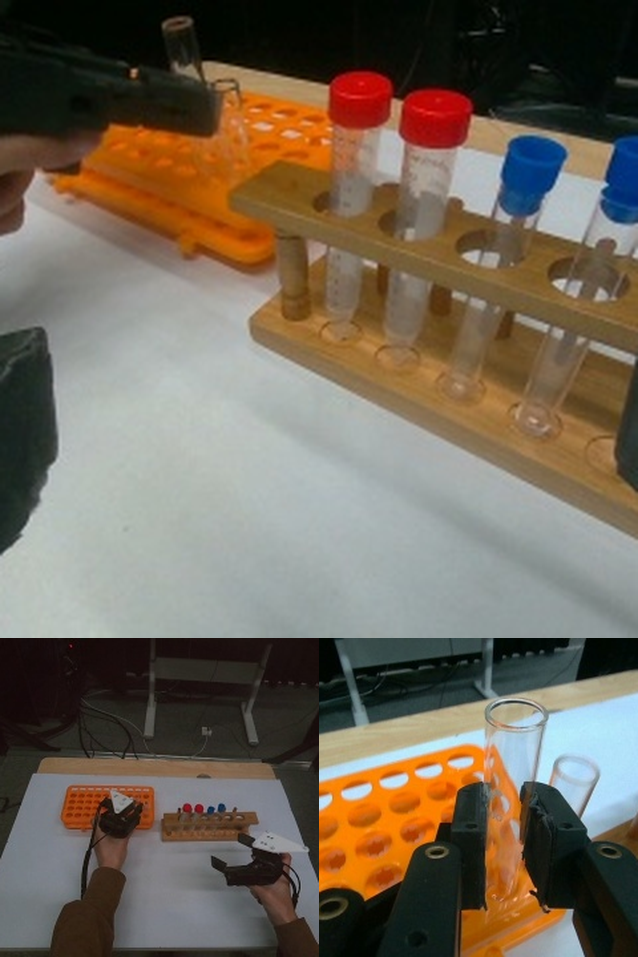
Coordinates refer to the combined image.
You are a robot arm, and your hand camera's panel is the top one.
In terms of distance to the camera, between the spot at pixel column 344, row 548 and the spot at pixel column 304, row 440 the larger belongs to the spot at pixel column 304, row 440.
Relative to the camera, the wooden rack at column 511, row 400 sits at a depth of 24cm.
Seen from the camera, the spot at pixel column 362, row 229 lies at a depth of 21cm.
